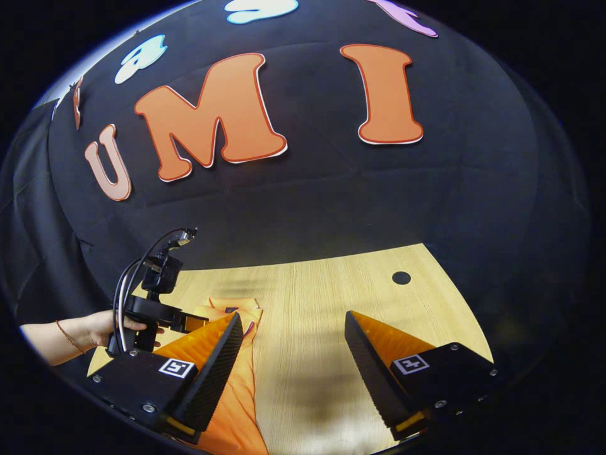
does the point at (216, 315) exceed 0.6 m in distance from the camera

no

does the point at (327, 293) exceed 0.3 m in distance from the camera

yes

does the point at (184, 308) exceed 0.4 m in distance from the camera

yes

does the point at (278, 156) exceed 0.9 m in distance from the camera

no

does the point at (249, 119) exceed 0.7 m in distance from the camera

no

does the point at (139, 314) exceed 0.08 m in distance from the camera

yes

